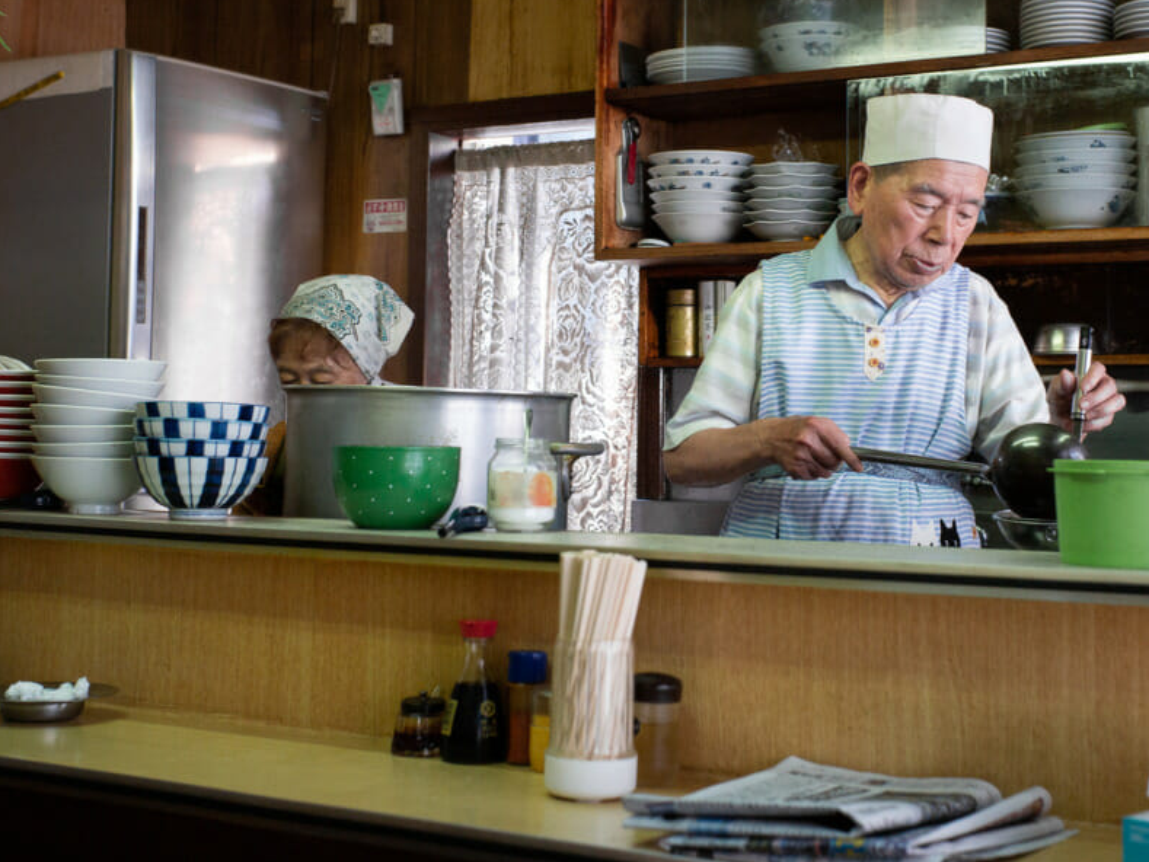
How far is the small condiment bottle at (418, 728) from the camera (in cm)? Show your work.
Edges: (422, 692), (421, 757)
Physical size ≈ 7.6 cm
Size in pixels = √((422 - 421)² + (757 - 692)²) = 65 px
Focal length ≈ 1580 px
Depth = focal length × physical size / size in pixels = 1580 × 7.6 / 65 = 184.7 cm
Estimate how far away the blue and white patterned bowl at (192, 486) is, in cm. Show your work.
Edges: (136, 471), (264, 471)
Physical size ≈ 17.4 cm
Size in pixels = 264 - 136 = 128 px
Depth = focal length × physical size / size in pixels = 1580 × 17.4 / 128 = 214.8 cm
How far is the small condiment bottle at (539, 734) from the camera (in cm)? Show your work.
Edges: (542, 685), (536, 772)
Physical size ≈ 9.5 cm
Size in pixels = √((542 - 536)² + (772 - 685)²) = 87 px
Depth = focal length × physical size / size in pixels = 1580 × 9.5 / 87 = 172.5 cm
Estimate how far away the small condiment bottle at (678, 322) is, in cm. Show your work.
Edges: (680, 288), (680, 357)
Physical size ≈ 17.5 cm
Size in pixels = 357 - 288 = 69 px
Depth = focal length × physical size / size in pixels = 1580 × 17.5 / 69 = 400.7 cm
